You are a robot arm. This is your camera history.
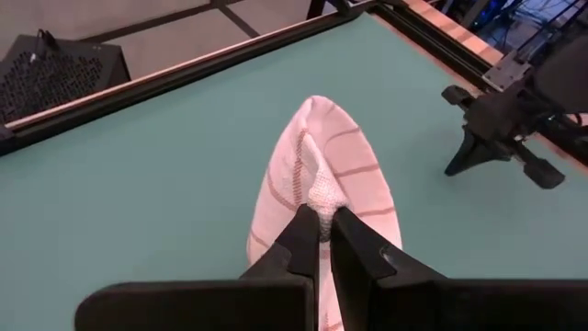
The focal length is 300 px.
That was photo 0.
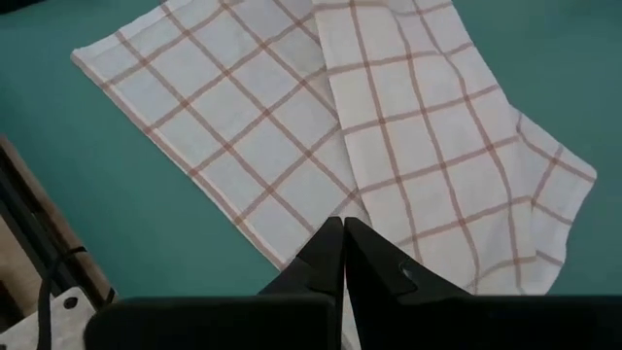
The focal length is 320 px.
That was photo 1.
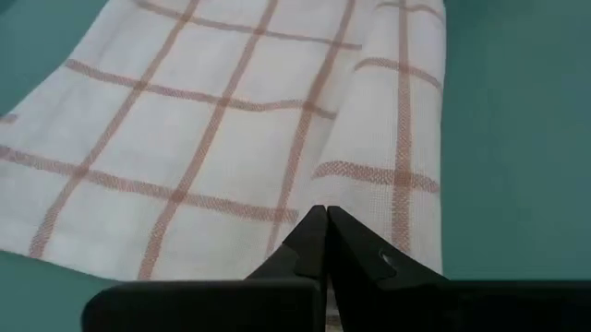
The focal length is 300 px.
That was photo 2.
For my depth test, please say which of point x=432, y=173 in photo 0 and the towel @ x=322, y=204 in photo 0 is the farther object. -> point x=432, y=173 in photo 0
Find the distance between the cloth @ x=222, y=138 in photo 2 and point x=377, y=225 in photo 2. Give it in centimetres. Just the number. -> 11.1
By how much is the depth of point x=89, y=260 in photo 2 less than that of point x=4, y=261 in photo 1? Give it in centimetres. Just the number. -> 8.4
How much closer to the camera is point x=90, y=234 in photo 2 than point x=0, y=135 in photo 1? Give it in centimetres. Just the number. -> 11.0
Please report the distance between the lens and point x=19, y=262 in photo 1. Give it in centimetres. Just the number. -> 23.6
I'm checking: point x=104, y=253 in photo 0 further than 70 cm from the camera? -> No.
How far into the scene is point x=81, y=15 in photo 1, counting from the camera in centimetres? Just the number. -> 31.6
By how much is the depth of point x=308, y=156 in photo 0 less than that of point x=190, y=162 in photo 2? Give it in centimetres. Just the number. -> 5.7
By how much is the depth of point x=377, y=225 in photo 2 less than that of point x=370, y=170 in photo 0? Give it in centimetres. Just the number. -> 3.0
